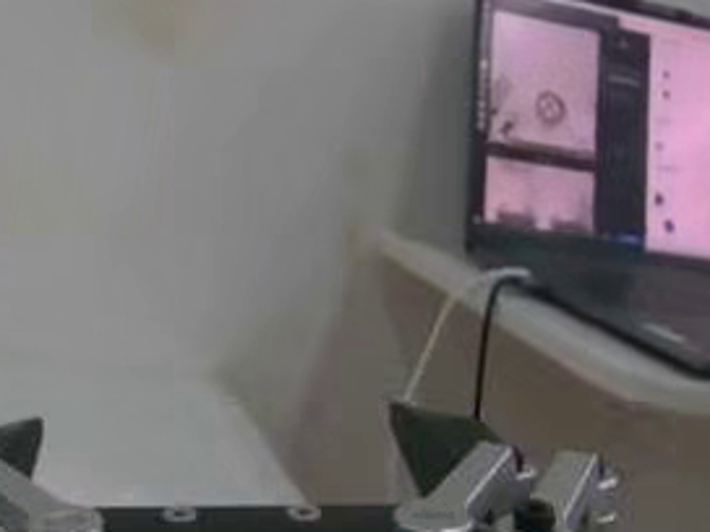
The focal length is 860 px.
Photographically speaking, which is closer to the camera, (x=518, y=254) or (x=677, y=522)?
(x=518, y=254)

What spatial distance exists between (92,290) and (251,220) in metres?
0.16

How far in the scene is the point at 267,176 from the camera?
79.3 centimetres

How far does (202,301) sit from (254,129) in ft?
0.54

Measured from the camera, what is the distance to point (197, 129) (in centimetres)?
75.4

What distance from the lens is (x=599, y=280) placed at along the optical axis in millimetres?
723

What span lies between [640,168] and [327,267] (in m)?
0.30

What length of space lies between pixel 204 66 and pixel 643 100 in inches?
16.17

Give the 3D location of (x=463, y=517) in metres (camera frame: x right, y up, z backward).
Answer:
(0.018, -0.045, -0.162)

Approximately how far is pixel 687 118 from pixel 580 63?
12.5cm

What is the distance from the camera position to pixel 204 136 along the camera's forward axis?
0.76m

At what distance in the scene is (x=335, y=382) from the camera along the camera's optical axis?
871mm

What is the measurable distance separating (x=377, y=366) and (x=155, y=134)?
326 mm

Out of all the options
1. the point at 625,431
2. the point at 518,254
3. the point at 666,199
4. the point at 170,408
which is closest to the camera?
the point at 170,408

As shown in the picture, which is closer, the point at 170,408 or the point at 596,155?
the point at 170,408

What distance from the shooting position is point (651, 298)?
2.260 ft

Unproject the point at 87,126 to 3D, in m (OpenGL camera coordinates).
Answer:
(-0.230, 0.120, -0.711)

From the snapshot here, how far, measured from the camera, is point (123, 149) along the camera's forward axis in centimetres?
72.9

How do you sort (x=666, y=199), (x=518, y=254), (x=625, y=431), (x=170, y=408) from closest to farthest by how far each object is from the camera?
(x=170, y=408) < (x=518, y=254) < (x=666, y=199) < (x=625, y=431)

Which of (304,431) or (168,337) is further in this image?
(304,431)

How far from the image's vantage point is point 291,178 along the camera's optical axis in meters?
0.80

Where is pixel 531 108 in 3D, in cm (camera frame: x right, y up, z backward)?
(15.2, 14.1, -80.3)

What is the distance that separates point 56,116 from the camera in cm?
69.7
